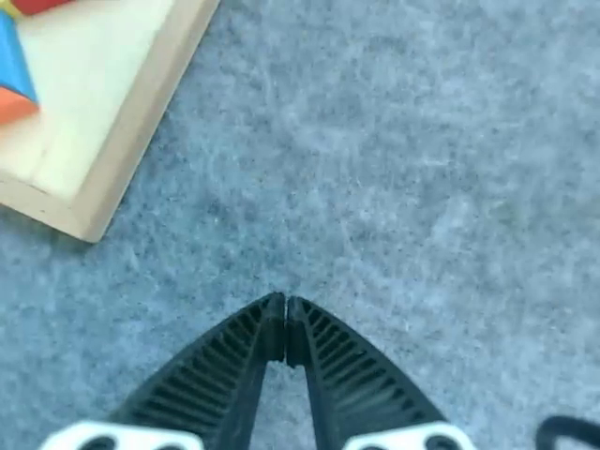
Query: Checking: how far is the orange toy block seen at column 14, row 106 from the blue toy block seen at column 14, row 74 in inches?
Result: 0.4in
